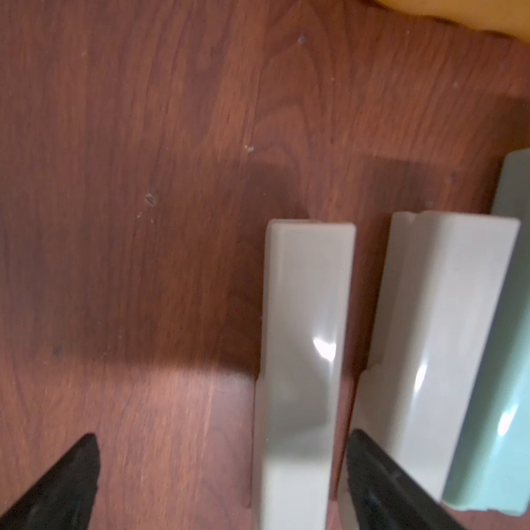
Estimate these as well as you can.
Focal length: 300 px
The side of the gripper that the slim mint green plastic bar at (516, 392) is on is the right.
